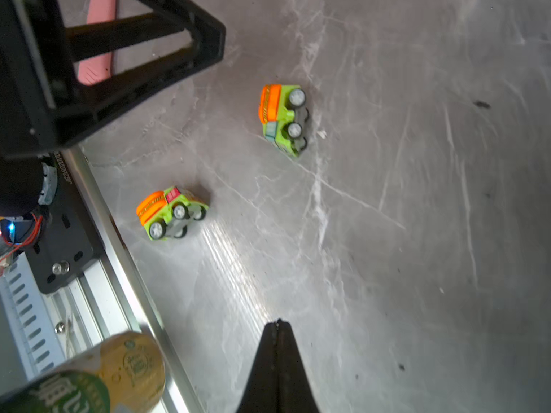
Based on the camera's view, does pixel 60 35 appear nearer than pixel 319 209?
Yes

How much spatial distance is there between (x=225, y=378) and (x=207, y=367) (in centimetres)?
1.7

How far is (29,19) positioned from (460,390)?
0.268 metres

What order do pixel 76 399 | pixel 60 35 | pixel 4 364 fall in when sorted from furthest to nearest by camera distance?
pixel 4 364 → pixel 76 399 → pixel 60 35

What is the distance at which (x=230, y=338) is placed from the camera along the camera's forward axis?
7.90 inches

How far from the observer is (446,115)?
0.176 meters

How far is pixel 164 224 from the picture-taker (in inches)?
7.50

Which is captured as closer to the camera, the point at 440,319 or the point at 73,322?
the point at 440,319

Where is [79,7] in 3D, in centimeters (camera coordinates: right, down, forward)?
(-21.4, -20.3, 25.7)

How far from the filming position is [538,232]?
161 millimetres

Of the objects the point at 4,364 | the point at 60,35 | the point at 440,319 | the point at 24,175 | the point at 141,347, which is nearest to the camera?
the point at 60,35

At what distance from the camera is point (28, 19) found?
6.1 centimetres

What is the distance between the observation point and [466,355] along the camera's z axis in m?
0.166

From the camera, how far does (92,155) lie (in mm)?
241

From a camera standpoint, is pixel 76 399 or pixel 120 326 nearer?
pixel 76 399

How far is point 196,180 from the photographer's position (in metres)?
0.215

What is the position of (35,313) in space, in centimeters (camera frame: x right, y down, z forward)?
(-23.2, 9.6, 24.1)

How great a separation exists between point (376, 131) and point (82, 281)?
0.961 ft

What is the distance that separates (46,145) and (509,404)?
0.276m

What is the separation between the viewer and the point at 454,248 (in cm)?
17.1

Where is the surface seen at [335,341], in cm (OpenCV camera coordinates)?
(4.5, 9.3, 18.4)

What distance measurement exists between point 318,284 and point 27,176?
0.878 feet

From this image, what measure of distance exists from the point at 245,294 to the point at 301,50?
0.197m
